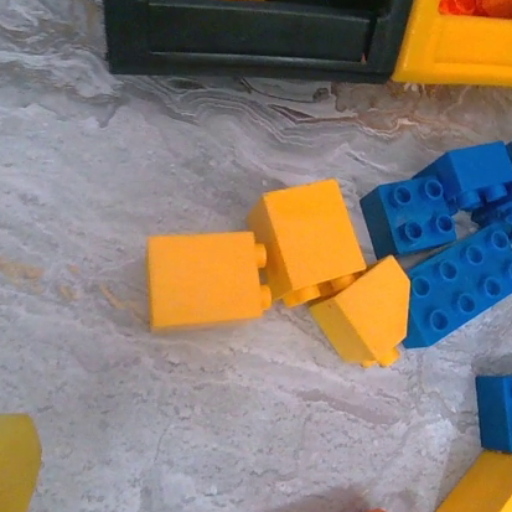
On the image's horizontal axis, does the adjacent blue brick seen at x=511, y=401 fall left or right of the yellow brick seen at x=362, y=320?
right

To bring the yellow brick seen at x=362, y=320 to the yellow-orange bin seen at x=448, y=48, is the motion to the right or to the left in the image?
right

Is the yellow brick seen at x=362, y=320 down or up from the adjacent blue brick seen at x=511, y=401, going by the image?
up

With the adjacent blue brick seen at x=511, y=401 as the fixed target, is the yellow-orange bin seen at x=448, y=48 moved down or up in the image?
down

